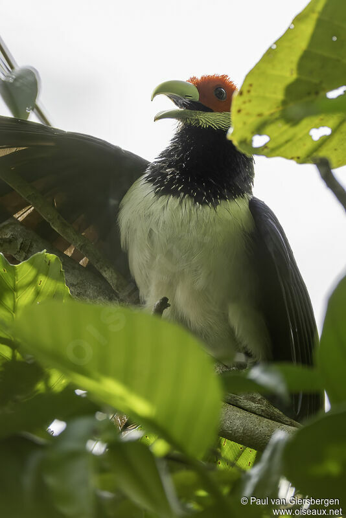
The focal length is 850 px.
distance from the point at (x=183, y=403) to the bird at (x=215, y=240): 311 millimeters
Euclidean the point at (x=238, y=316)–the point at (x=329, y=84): 283 millimeters
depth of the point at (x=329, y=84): 353 millimeters
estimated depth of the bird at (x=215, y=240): 598 millimeters
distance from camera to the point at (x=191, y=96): 686 millimeters
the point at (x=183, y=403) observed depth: 295 millimeters
